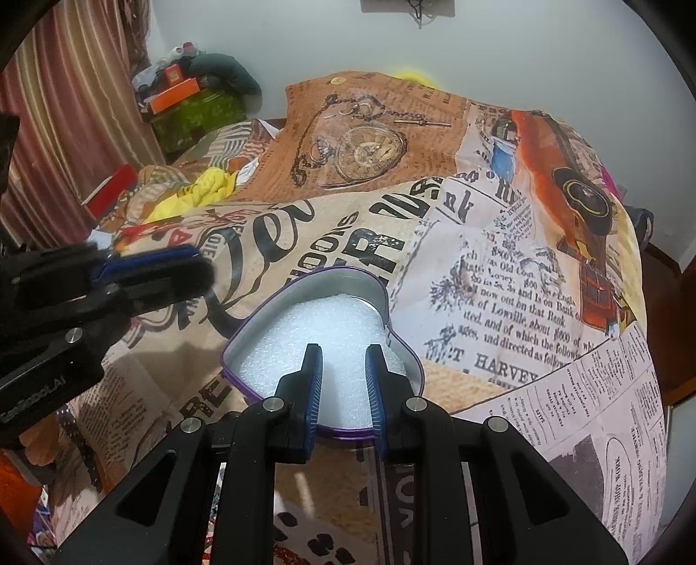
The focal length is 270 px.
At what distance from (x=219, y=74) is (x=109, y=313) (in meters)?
1.597

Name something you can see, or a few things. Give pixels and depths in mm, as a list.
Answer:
- bedspread (500, 278): 174 mm
- heart-shaped tin (279, 300): 154 mm

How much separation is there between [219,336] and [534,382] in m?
0.219

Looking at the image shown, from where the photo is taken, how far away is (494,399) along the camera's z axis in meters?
0.128

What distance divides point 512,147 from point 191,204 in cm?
64.5

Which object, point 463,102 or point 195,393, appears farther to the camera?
point 463,102

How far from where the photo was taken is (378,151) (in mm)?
417

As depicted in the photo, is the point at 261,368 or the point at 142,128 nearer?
the point at 261,368

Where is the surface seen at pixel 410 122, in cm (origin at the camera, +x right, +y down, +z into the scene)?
(12.8, -29.4, 40.5)

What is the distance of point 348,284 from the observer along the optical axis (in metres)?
0.166

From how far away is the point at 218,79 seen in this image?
3.382ft

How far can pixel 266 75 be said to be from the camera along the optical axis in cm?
113.6

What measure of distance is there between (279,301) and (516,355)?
0.504ft

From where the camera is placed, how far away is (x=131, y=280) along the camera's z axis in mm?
80

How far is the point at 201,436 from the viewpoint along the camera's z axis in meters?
0.061

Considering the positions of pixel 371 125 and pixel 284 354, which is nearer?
pixel 284 354

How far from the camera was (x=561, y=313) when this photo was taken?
0.148 m

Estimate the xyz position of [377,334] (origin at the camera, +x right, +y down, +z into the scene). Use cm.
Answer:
(2.2, 2.7, 15.1)
